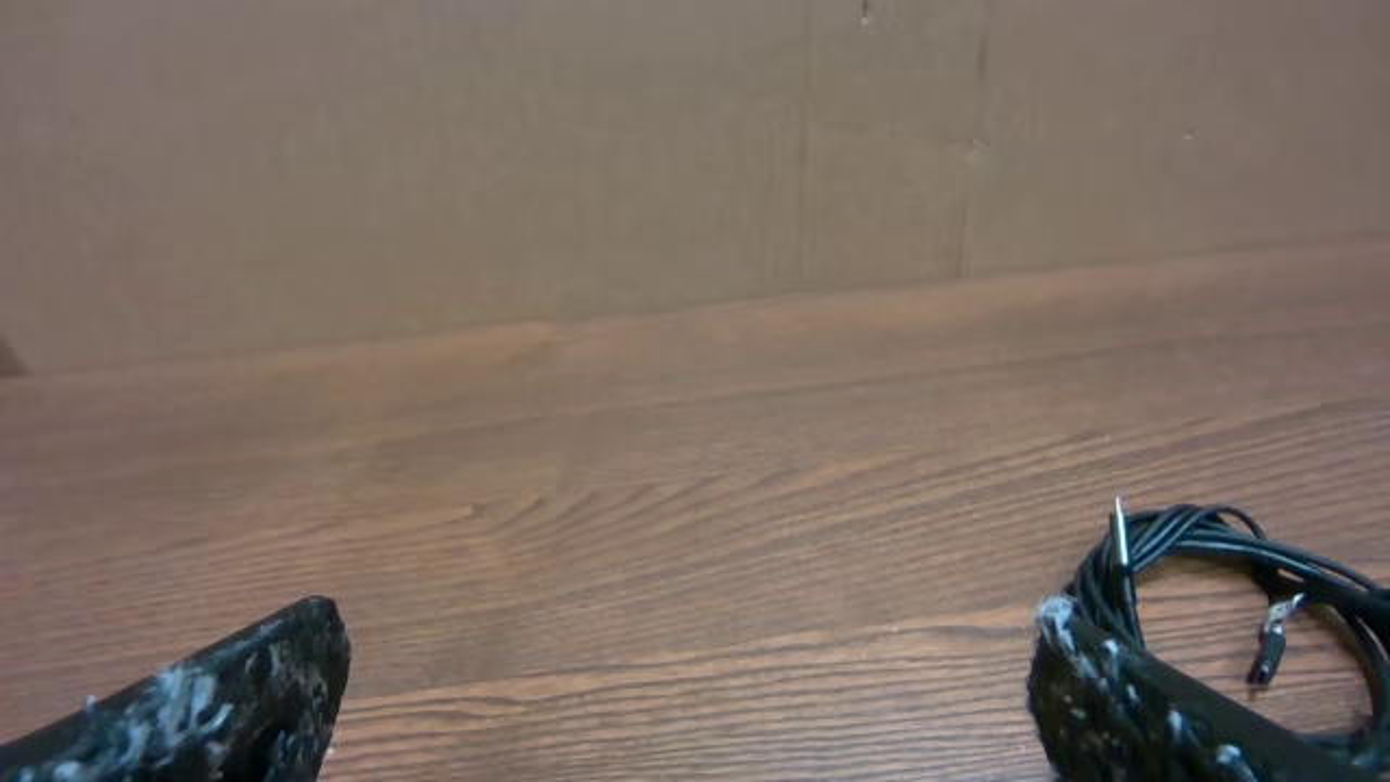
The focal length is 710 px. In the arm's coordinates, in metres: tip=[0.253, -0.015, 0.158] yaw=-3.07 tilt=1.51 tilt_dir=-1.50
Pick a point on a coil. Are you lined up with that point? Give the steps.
Coil: at (1217, 539)
Spot straight below the gripper: below the picture
Gap right in the picture ≈ 0.225 m
Gap up in the picture ≈ 0.174 m
Picture right, in the arm's axes = (cos(yaw), sin(yaw)) = (cos(-3.07), sin(-3.07)) = (-0.997, -0.072)
Picture up, in the arm's axes = (-sin(yaw), cos(yaw)) = (0.072, -0.997)
Move = gap right × picture right + gap up × picture up = 0.225 × (-0.997, -0.072) + 0.174 × (0.072, -0.997) = (-0.212, -0.190) m
Target = tip + move = (0.253, -0.015) + (-0.212, -0.190) = (0.041, -0.205) m
Distance to move = √((-0.212)² + (-0.190)²) = 0.285 m
Lined up (within 0.02 m)? 0.285 ≥ 0.02, so no
